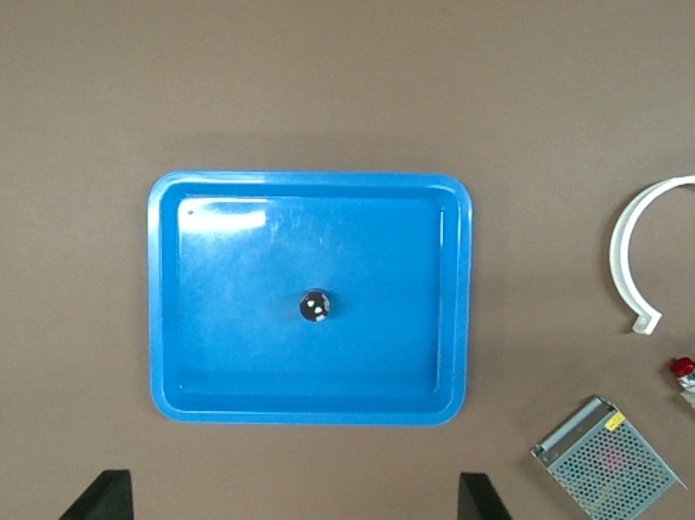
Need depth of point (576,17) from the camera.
24.2 inches
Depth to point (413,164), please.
24.0 inches
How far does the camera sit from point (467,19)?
24.0 inches
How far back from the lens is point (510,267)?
24.4 inches
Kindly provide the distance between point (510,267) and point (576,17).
10.8 inches
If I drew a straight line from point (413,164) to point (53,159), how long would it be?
15.3 inches
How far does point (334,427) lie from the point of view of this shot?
24.2 inches
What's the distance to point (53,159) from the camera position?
23.3 inches
